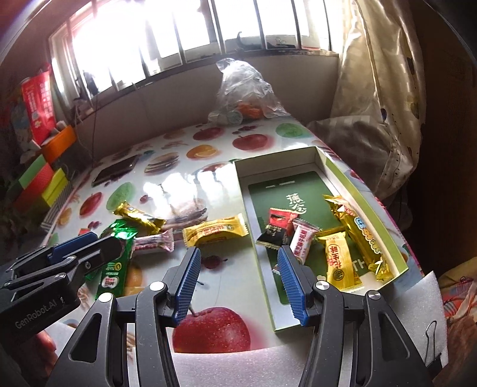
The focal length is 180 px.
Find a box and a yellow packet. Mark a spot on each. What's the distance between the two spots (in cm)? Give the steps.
Box: at (294, 179), depth ~ 28.4 cm
Yellow packet: at (224, 229), depth ~ 22.0 cm
Offset in the image plane ~ 12.7 cm
Depth offset = 28.4 - 22.0 = 6.4 cm
Total distance = sqrt(offset in the image plane**2 + depth offset**2) = sqrt(12.7**2 + 6.4**2) = 14.2 cm
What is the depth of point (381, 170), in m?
0.44
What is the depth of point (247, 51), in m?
0.46
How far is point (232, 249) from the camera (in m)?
0.22
